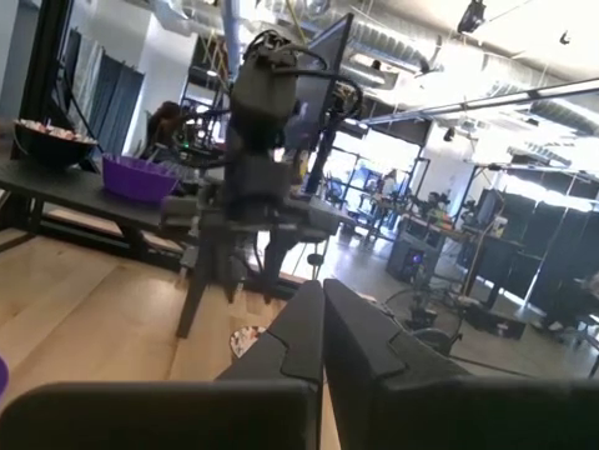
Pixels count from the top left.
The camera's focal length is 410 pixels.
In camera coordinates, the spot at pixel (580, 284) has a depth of 3.81 metres.
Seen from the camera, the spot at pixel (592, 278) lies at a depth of 3.80 metres.
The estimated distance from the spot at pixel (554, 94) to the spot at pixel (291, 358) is 4.45 metres.
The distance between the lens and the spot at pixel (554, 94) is 3.70 metres.
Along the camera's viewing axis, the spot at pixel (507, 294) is 3.88 metres out.
